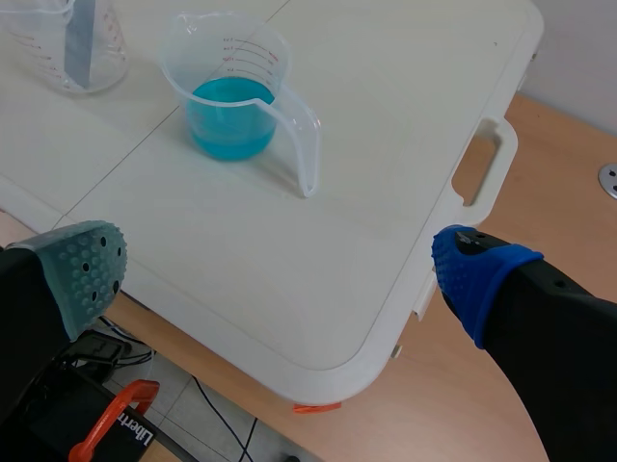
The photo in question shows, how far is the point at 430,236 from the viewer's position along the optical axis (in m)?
0.309

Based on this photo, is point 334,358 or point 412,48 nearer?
point 334,358

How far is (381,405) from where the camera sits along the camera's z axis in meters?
0.361

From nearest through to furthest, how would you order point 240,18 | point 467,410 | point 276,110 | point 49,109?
point 276,110, point 240,18, point 49,109, point 467,410

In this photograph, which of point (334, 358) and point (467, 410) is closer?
point (334, 358)

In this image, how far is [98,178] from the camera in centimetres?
31.3

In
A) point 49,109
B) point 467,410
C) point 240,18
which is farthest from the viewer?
point 467,410

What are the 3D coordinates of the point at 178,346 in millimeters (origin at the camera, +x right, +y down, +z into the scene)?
(-99, 86, 275)

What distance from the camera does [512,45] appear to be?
16.04 inches

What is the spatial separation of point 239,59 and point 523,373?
0.311 metres

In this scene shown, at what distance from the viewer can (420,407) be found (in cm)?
36.8

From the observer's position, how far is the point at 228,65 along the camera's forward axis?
12.67 inches

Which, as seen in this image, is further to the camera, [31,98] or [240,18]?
[31,98]

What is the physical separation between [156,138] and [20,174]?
114mm

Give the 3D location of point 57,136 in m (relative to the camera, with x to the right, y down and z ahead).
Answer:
(-0.226, -0.082, 0.327)

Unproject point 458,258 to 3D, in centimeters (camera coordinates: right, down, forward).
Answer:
(3.9, 0.8, 10.1)

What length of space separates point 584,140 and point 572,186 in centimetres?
9.0

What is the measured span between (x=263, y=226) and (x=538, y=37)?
1.255ft

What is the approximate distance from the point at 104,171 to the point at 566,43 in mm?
577

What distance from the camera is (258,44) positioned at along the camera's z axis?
29.2 centimetres

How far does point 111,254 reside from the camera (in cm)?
10.3

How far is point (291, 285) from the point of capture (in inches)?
11.26

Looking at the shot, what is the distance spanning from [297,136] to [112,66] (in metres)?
0.217
